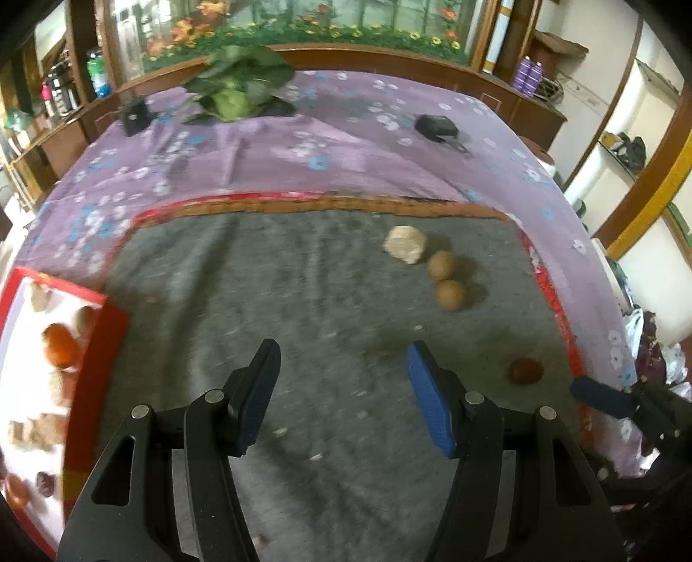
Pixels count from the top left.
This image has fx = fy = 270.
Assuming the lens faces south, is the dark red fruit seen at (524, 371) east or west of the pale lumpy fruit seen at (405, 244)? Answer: west
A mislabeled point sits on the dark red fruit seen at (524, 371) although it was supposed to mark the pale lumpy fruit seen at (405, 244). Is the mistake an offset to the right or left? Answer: right
